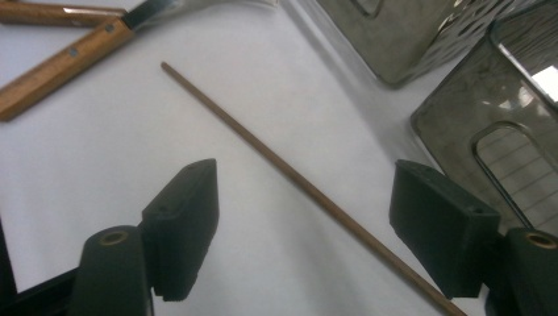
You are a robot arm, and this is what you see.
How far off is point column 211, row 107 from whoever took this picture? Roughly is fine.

185 mm.

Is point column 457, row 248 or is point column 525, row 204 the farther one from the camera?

Point column 525, row 204.

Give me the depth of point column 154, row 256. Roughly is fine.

66 mm.

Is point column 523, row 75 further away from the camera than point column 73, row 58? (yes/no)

No.

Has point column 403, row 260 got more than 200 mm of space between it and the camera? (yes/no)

No.

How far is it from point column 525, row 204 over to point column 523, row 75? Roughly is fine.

61 mm.

